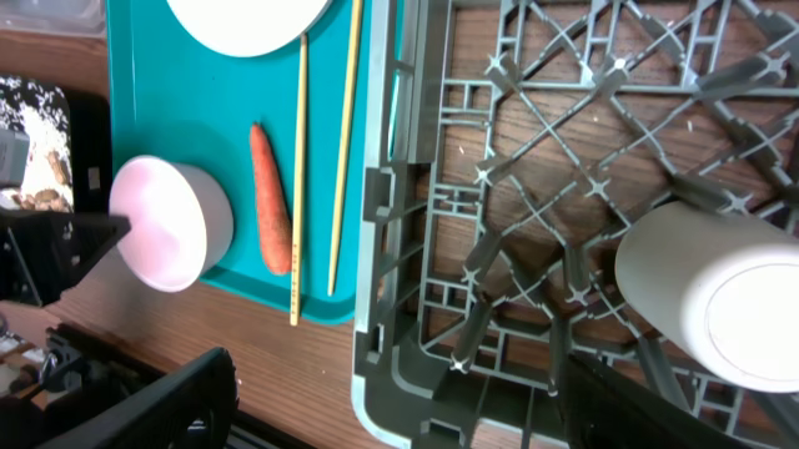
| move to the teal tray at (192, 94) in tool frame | left by 190 mm, up by 25 mm and forward by 315 mm |
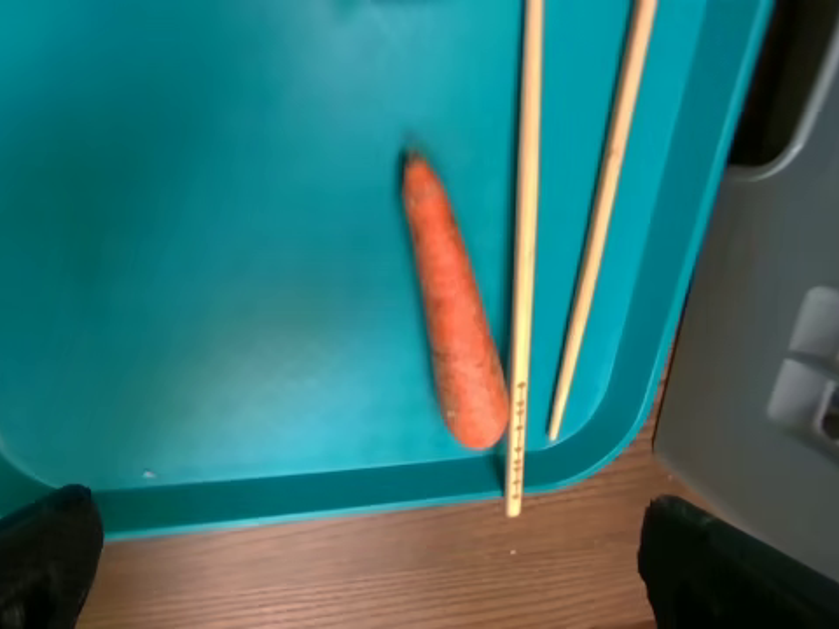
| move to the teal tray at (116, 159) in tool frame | left by 86 mm, up by 36 mm and forward by 123 mm |
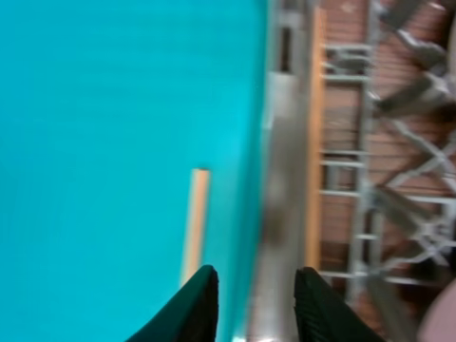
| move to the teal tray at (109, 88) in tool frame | left by 110 mm, up by 31 mm and forward by 162 mm |
